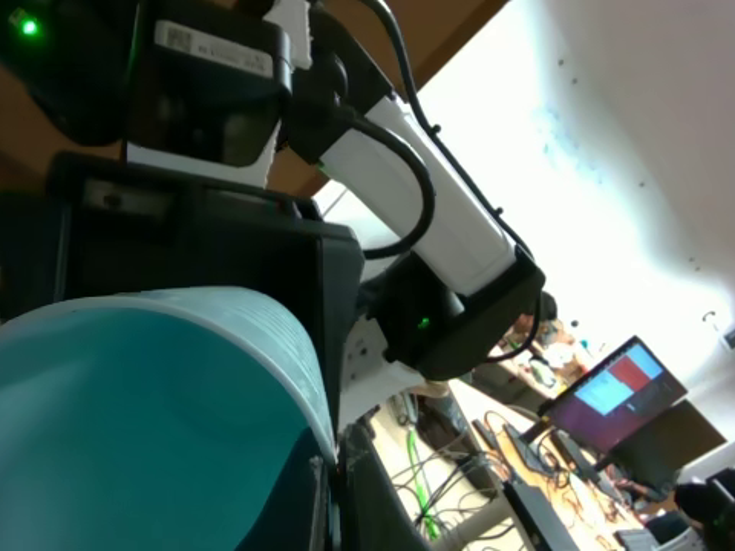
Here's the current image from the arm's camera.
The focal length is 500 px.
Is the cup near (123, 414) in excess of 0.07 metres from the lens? Yes
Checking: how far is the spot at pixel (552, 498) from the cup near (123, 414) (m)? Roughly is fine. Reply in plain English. Looks like 1.7 metres.
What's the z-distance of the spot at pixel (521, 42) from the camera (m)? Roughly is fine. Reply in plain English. 2.4 metres or so.
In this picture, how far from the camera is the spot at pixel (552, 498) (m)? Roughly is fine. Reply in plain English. Approximately 1.5 metres.
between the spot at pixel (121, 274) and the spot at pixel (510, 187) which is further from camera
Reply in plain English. The spot at pixel (510, 187) is deeper.
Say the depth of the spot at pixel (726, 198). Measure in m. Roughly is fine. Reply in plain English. It's 3.1 metres away.
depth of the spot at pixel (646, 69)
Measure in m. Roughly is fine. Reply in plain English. Somewhere near 2.5 metres.
